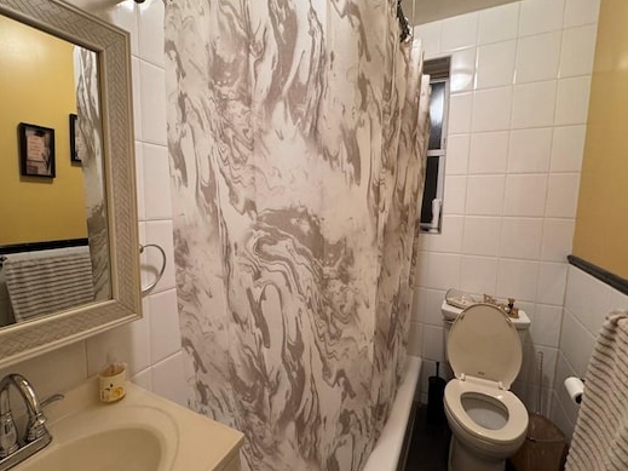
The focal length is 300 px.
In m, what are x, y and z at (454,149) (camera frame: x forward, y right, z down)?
(1.92, 0.87, -0.53)

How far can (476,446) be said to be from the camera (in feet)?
4.41

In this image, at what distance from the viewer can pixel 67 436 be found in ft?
2.21

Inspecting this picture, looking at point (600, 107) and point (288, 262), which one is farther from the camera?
point (600, 107)

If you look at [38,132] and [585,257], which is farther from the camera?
[585,257]

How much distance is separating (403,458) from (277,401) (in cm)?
111

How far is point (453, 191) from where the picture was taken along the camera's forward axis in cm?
194

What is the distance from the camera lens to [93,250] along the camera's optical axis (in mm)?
769

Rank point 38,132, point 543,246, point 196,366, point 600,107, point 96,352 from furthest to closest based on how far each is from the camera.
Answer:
point 543,246 > point 600,107 > point 196,366 > point 96,352 > point 38,132

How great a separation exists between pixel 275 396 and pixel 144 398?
365mm

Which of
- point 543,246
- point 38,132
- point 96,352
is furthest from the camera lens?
point 543,246

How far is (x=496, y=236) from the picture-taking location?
1.86 m

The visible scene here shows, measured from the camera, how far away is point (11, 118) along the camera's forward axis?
611mm

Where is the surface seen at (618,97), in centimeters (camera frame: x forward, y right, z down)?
(134, 129, -58)

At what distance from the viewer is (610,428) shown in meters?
0.87

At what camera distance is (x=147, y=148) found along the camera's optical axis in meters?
0.90

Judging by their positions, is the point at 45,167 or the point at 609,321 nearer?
the point at 45,167

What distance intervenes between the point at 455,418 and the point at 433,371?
2.21 feet

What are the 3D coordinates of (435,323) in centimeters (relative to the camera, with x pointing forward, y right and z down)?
(203, 79, 59)

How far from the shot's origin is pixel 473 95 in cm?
185

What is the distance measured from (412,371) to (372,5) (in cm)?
190

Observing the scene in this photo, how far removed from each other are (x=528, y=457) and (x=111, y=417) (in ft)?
6.18

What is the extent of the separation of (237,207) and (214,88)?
12.7 inches
